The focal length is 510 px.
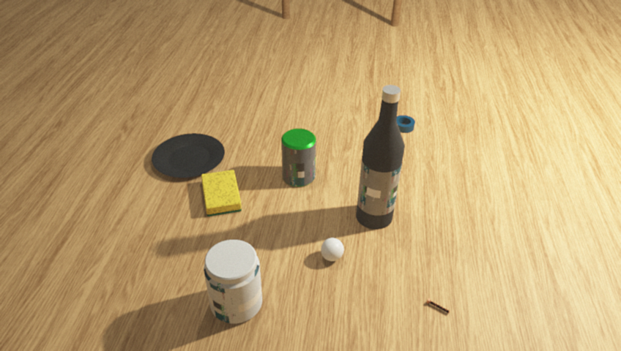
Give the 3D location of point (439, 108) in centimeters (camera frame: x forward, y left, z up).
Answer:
(136.8, -34.4, 17.9)

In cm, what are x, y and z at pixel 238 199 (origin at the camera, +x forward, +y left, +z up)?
(104.7, 14.8, -5.0)

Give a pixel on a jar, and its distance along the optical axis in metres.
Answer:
(233, 281), 0.783 metres

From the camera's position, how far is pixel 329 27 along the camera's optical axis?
1.743 meters

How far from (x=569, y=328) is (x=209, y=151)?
82.0 centimetres

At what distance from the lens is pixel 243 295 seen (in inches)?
31.79

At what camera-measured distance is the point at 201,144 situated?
1220 mm

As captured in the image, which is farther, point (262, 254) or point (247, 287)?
point (262, 254)

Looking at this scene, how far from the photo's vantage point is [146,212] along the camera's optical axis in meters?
1.052

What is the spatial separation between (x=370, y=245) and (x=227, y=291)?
1.054 ft

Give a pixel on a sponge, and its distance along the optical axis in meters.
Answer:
(221,193), 1.061 meters

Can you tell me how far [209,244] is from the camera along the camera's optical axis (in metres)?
0.988

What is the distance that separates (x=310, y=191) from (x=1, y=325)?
24.23 inches

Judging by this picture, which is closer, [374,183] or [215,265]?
[215,265]

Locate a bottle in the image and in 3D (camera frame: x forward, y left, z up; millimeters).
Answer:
(381, 165), at (919, -127, 18)

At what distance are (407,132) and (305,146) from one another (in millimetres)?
344

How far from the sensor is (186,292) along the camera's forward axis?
35.55 inches

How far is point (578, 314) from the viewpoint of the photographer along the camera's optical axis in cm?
88.0

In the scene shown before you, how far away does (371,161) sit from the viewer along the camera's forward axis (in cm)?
92.3
